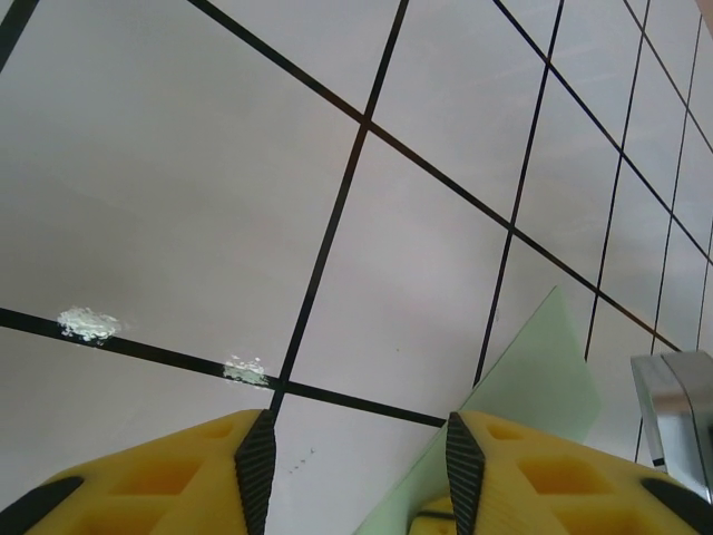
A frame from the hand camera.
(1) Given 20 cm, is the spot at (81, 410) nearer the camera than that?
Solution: Yes.
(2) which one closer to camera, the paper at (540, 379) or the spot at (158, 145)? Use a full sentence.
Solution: Looking at the paper at (540, 379) and the spot at (158, 145), what sits nearer the lens is the spot at (158, 145).
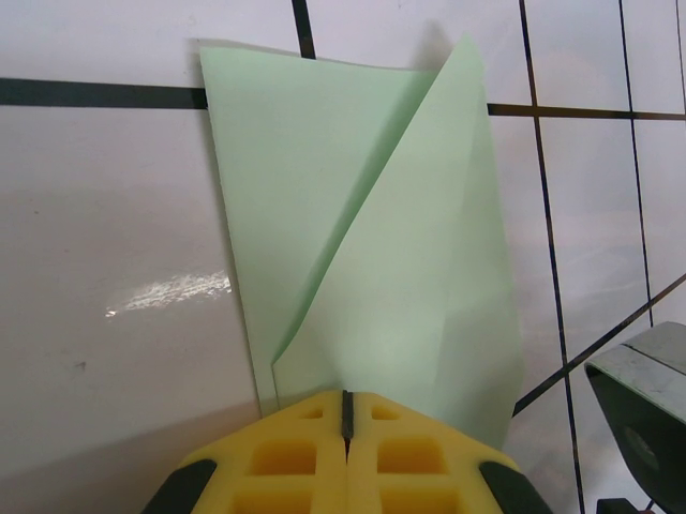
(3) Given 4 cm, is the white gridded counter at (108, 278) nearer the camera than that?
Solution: No.
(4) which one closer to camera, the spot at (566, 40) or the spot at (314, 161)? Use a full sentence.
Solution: Looking at the spot at (566, 40) and the spot at (314, 161), what sits nearer the lens is the spot at (314, 161).
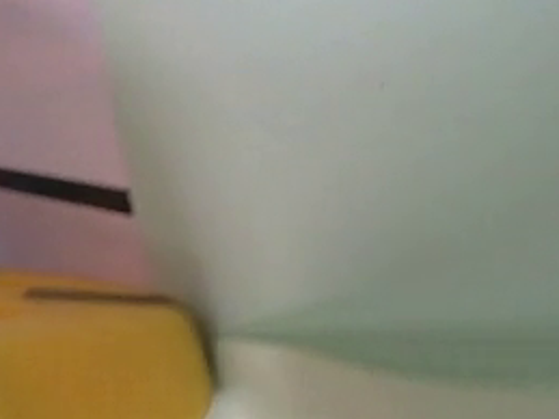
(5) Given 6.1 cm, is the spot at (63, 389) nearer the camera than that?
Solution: No.
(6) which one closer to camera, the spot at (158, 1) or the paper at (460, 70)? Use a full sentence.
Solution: Looking at the spot at (158, 1) and the paper at (460, 70), what sits nearer the lens is the paper at (460, 70).
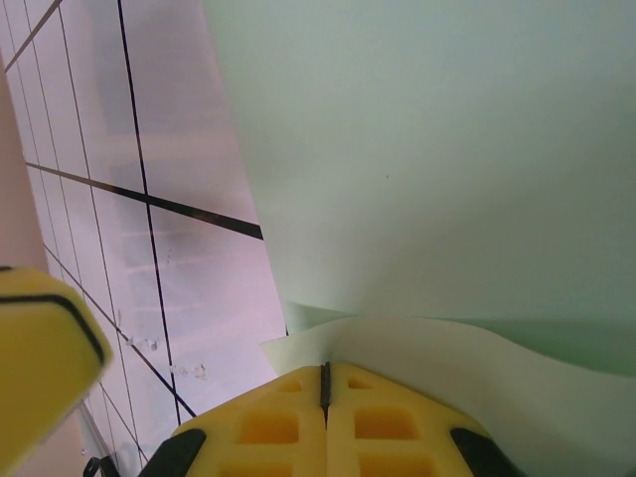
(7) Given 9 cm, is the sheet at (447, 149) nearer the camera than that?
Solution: Yes.
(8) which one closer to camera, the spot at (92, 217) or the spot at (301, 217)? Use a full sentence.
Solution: Looking at the spot at (92, 217) and the spot at (301, 217), what sits nearer the lens is the spot at (301, 217).
